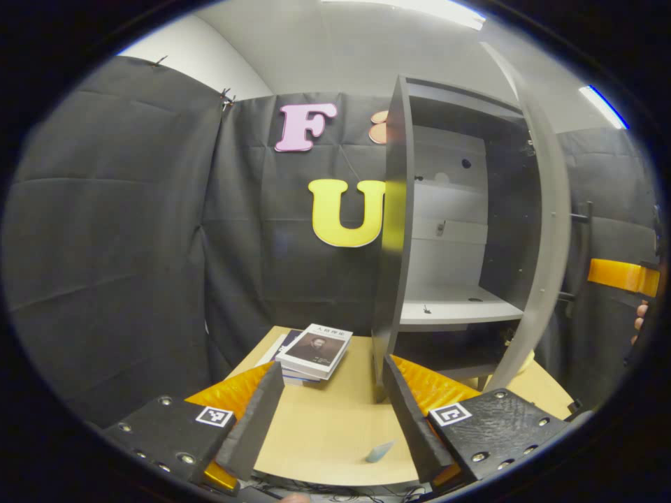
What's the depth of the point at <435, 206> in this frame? Measured from the camera, the point at <435, 206> is 70.8 cm away.
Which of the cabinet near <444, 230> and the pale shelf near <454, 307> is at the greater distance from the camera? Of the cabinet near <444, 230> and the pale shelf near <454, 307>, the one sitting further away is the cabinet.
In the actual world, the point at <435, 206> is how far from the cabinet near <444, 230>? Straight-line distance, the point at <435, 206> to the cabinet near <444, 230>: 10.1 cm.
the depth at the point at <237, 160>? Seen from the camera, the point at <237, 160> lies at a depth of 96.5 cm.
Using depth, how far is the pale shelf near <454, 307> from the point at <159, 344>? The 3D distance between the pale shelf near <454, 307> and the point at <159, 344> comes to 109.0 cm.
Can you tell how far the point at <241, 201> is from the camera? The point at <241, 201> has a depth from the camera of 96.8 cm.
